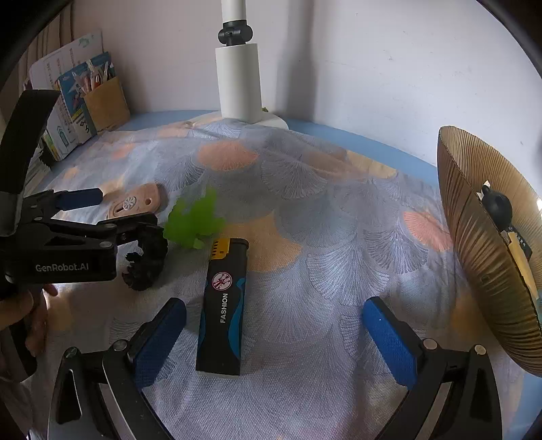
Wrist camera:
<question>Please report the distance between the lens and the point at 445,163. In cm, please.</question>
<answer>9.9 centimetres</answer>
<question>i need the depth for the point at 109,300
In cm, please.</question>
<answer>11.1 centimetres</answer>
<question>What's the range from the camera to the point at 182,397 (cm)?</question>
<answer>7.9 centimetres</answer>
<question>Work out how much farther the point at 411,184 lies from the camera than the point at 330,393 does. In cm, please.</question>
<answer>9.3 centimetres</answer>
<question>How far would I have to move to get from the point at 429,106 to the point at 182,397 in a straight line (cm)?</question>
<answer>36.8 centimetres</answer>
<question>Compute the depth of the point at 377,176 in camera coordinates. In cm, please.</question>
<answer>17.9 centimetres</answer>
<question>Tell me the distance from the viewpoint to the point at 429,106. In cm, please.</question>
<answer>17.3 centimetres</answer>
